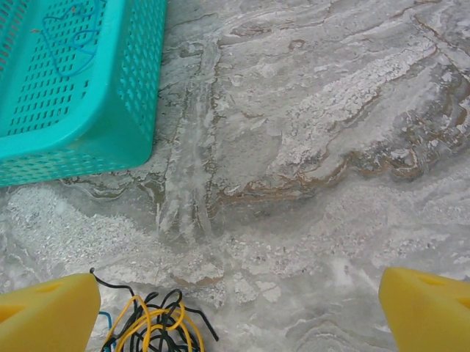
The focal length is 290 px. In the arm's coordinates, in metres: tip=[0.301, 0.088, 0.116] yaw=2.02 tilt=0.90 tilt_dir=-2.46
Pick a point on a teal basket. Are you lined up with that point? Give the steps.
Teal basket: at (81, 59)
Going straight down, the gripper lands at: (282, 295)
Offset right in the picture ≈ -0.205 m
Offset up in the picture ≈ 0.250 m
Picture right, in the arm's axes = (cos(yaw), sin(yaw)) = (cos(2.02), sin(2.02)) = (-0.434, 0.901)
Picture up, in the arm's axes = (-sin(yaw), cos(yaw)) = (-0.901, -0.434)
Move = offset right * picture right + offset up * picture up = -0.205 * (-0.434, 0.901) + 0.250 * (-0.901, -0.434) = (-0.136, -0.293) m
Goal = tip + move = (0.301, 0.088) + (-0.136, -0.293) = (0.165, -0.205) m
Length of the move = sqrt((-0.136)^2 + (-0.293)^2) = 0.323 m
Lined up (within 0.02 m)? 0.323 >= 0.02, so no
